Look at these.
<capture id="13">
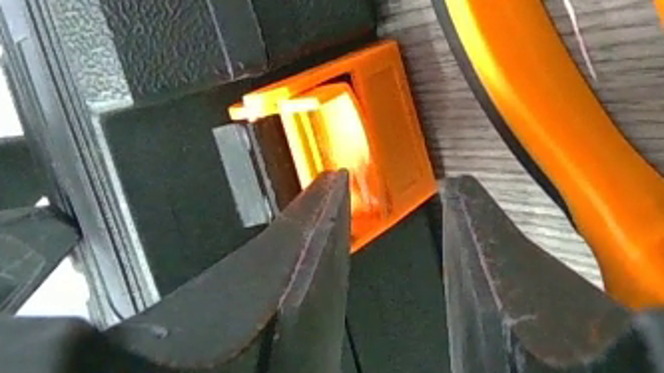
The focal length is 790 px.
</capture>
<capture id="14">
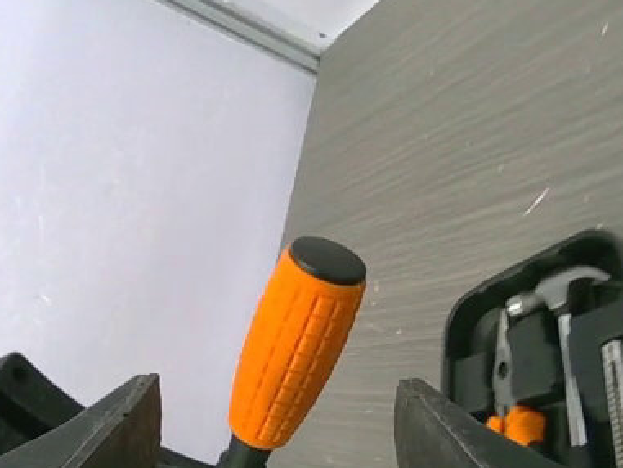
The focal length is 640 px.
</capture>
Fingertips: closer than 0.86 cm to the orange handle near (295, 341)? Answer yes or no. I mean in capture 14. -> no
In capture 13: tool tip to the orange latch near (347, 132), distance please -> 1.4 cm
